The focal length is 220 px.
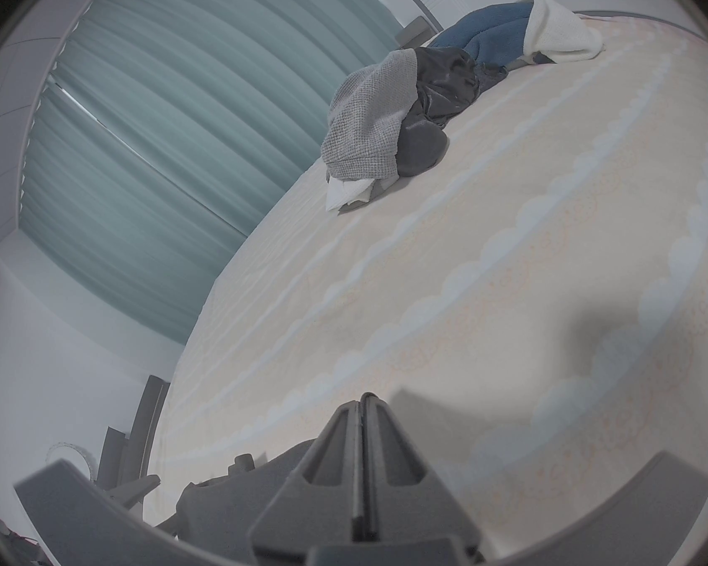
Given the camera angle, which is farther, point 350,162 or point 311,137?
point 311,137

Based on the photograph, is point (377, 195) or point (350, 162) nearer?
point (350, 162)

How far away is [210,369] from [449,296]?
438 mm

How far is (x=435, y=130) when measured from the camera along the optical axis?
18.6 centimetres

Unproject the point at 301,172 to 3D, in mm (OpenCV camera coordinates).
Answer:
(-340, -713, 1298)

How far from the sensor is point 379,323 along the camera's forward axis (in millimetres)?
135

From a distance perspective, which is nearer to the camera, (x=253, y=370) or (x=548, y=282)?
(x=548, y=282)

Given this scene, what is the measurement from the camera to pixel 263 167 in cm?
123.0

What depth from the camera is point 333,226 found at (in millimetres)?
279

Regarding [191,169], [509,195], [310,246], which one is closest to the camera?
[509,195]

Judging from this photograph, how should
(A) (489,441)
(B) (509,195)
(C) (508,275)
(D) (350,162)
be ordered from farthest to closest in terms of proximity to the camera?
(D) (350,162) > (B) (509,195) > (C) (508,275) > (A) (489,441)

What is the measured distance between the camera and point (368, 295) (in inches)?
6.22

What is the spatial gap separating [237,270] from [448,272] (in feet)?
2.602

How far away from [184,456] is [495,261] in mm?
524

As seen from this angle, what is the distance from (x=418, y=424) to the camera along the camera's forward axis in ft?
0.278

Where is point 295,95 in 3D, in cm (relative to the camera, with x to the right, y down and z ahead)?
(-34.1, -109.4, 100.8)

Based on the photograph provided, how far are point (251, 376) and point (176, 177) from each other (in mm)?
1602

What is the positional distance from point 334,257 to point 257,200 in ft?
4.538

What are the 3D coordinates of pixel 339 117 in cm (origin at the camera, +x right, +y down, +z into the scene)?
(-1.5, -16.8, 19.0)

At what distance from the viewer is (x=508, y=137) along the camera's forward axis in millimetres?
140

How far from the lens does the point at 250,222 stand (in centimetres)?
142.2

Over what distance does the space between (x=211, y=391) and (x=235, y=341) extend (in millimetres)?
97

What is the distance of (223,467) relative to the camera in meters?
0.163
